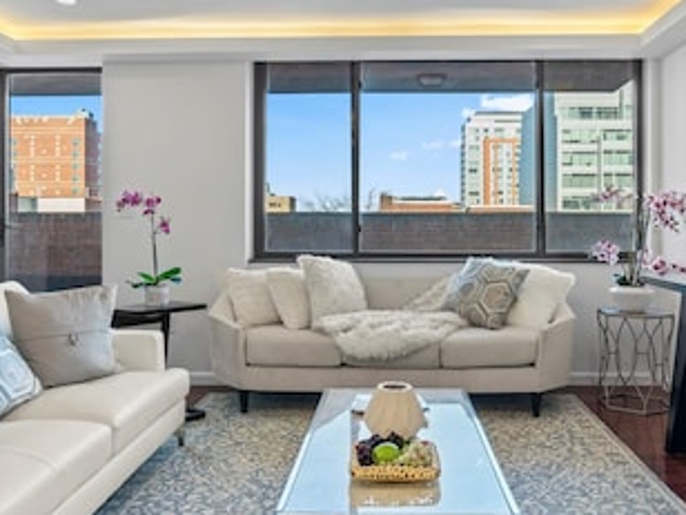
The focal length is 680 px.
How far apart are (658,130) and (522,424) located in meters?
2.54

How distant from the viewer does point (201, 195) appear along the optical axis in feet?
17.3

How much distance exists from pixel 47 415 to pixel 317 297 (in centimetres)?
207

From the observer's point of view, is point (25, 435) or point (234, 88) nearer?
point (25, 435)

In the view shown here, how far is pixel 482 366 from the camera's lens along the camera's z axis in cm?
424

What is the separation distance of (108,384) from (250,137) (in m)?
2.64

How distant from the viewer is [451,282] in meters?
4.85

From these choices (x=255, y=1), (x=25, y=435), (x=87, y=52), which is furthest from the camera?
(x=87, y=52)

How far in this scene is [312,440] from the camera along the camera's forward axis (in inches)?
107

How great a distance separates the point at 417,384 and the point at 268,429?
0.94 m

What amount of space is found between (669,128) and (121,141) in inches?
162

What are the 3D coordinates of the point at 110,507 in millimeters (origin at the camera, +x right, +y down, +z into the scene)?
(-960, 1030, 3010)

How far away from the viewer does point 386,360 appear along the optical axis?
4.25 meters

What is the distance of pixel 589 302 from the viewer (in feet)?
16.7

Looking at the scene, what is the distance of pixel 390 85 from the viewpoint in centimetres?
537

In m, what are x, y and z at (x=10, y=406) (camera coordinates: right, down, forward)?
(-1.31, 0.58, 2.86)

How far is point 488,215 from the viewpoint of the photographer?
537 cm

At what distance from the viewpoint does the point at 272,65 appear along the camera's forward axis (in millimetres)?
5420

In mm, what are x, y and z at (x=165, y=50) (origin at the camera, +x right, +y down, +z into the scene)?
(-1283, -1520, 4995)

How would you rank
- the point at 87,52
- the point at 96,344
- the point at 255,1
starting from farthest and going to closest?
the point at 87,52 > the point at 255,1 > the point at 96,344

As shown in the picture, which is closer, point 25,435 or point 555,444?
point 25,435

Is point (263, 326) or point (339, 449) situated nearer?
point (339, 449)

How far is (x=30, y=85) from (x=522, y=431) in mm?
4754
